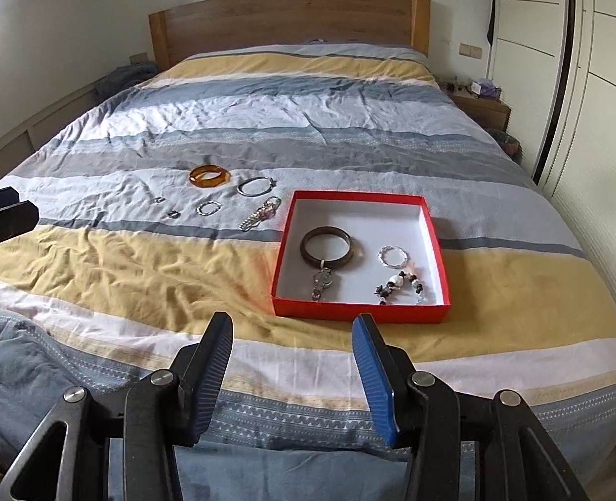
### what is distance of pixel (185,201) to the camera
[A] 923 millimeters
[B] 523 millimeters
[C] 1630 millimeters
[B]

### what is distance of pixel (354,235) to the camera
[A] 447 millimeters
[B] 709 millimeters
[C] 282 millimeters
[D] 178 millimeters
[A]

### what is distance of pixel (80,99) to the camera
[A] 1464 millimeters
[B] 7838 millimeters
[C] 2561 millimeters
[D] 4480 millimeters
[A]

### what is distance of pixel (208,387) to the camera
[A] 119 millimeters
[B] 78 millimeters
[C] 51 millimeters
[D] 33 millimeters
[B]

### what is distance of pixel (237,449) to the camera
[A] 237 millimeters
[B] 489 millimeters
[A]

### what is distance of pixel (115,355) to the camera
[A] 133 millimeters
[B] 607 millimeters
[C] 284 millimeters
[C]

